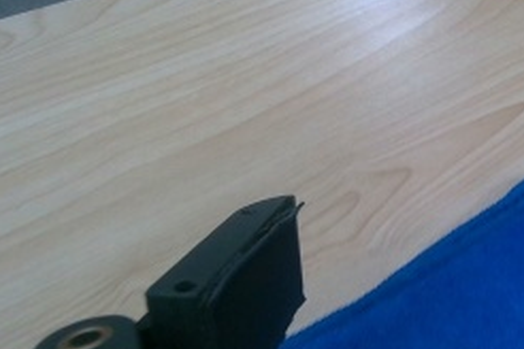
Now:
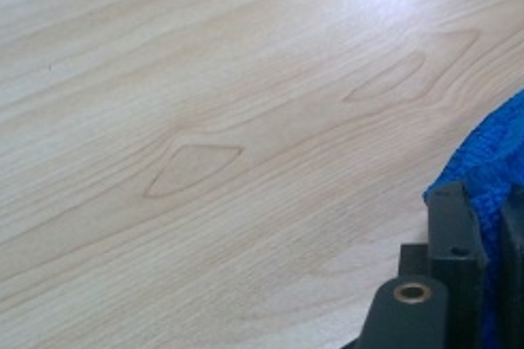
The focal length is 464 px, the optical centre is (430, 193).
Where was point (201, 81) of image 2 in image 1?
[155, 223]
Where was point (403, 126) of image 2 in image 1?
[333, 270]
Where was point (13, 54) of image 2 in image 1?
out of view
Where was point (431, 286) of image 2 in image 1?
on the gripper
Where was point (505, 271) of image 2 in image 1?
on the gripper
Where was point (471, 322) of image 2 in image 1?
on the gripper
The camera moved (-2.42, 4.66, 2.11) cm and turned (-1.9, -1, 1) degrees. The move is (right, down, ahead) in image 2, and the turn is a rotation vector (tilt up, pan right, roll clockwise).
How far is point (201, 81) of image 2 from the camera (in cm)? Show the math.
In image 1: (155, 223)
Lens distortion: small
Corrected for the turn = (155, 223) rotated by (1.9, 1, -1) degrees = (167, 212)
Parallax in y = 212 - 81 = 131 px
Pixels from centre = 212 - 193 = 19 px
Depth = (focal length * move down - pixels from centre * move ahead) / parallax = (464 * 4.66 - 19 * 2.11) / 131 = (2162.24 - 40.09) / 131 = 2122.15 / 131 = 16.2 cm
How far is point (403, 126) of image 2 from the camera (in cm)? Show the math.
In image 1: (333, 270)
Lens distortion: small
Corrected for the turn = (333, 270) rotated by (1.9, 1, -1) degrees = (343, 256)
Parallax in y = 256 - 126 = 130 px
Pixels from centre = 256 - 193 = 63 px
Depth = (focal length * move down - pixels from centre * move ahead) / parallax = (464 * 4.66 - 63 * 2.11) / 130 = (2162.24 - 132.93) / 130 = 2029.31 / 130 = 15.6 cm
